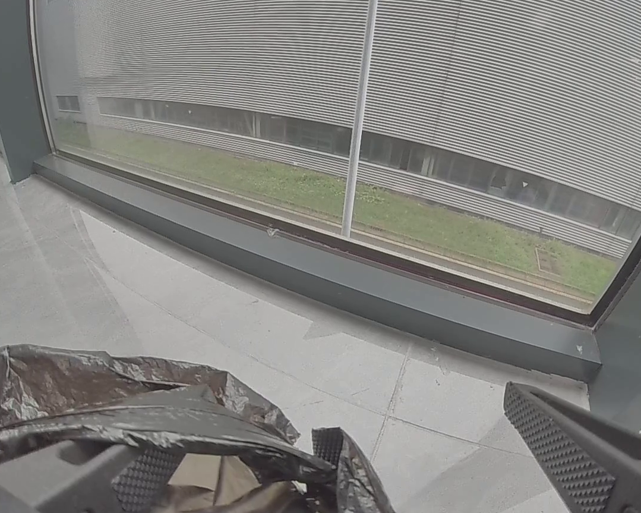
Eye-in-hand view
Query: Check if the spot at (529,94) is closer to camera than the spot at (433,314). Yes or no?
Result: yes
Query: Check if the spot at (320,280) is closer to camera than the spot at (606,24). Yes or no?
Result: no
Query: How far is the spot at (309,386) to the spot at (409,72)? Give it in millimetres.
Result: 380 mm
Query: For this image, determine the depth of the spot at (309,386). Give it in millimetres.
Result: 338 mm
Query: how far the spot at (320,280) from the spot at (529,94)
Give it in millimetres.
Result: 346 mm
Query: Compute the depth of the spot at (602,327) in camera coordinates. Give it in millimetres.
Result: 316 mm
